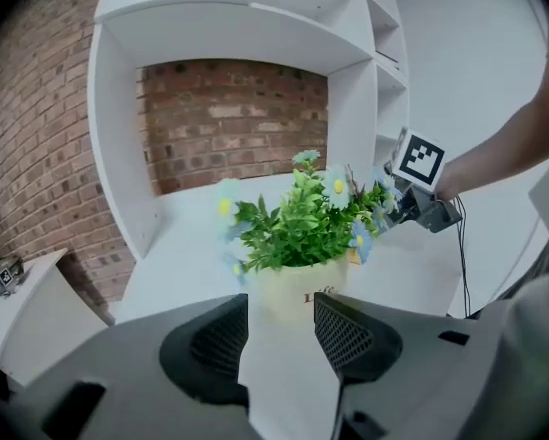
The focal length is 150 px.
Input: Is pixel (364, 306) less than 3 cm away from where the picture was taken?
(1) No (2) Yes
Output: 1
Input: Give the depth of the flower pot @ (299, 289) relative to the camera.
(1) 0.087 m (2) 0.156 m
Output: 2
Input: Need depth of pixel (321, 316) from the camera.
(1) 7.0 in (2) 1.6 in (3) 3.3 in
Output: 3
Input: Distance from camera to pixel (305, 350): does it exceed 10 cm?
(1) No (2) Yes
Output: 2
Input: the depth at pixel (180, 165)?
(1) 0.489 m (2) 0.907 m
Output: 1
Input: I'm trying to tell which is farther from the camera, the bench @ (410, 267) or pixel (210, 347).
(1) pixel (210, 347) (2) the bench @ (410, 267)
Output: 2
